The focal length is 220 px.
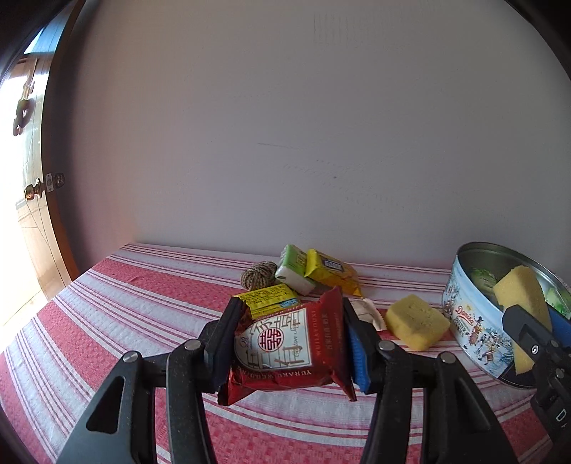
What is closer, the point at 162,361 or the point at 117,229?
the point at 162,361

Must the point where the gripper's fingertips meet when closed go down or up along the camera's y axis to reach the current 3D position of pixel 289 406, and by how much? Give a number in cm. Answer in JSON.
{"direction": "down", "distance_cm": 9.3}

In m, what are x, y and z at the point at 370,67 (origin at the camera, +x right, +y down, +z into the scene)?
(0.124, -0.251, 0.223)

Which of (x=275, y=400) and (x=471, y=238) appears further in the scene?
(x=471, y=238)

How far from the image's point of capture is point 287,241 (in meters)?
0.369

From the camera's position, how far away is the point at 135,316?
0.220 metres

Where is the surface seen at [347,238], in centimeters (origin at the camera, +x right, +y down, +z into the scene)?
(10.1, -0.6, 34.5)

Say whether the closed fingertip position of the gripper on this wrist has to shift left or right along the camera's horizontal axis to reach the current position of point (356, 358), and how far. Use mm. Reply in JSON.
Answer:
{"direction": "right", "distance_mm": 29}

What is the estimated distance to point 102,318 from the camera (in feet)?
0.671

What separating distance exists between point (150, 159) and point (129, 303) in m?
0.284

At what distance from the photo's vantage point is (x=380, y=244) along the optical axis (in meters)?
0.336

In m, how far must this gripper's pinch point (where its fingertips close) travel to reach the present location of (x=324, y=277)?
0.134

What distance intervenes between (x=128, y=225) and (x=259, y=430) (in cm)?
51.7

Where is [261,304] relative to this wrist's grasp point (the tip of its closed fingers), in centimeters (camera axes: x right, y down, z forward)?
(-2.5, 3.1, 9.6)

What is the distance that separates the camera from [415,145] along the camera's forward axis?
0.259 m

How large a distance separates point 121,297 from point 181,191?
0.220 metres

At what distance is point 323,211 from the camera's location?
13.20 inches

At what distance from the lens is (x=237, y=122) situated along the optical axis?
0.996ft

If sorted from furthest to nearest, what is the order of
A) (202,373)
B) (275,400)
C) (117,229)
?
(117,229) > (275,400) > (202,373)

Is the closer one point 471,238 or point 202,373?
point 202,373

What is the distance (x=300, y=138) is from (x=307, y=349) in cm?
29.1

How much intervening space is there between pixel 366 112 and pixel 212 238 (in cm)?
33.9

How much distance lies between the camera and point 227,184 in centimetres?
34.9

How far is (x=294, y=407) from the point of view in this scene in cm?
13.6

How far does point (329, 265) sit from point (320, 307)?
0.571 feet

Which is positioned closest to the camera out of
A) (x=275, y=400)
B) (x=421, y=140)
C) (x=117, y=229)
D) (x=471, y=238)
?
(x=275, y=400)

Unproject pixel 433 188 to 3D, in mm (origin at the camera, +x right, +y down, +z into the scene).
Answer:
(232, -84, 277)
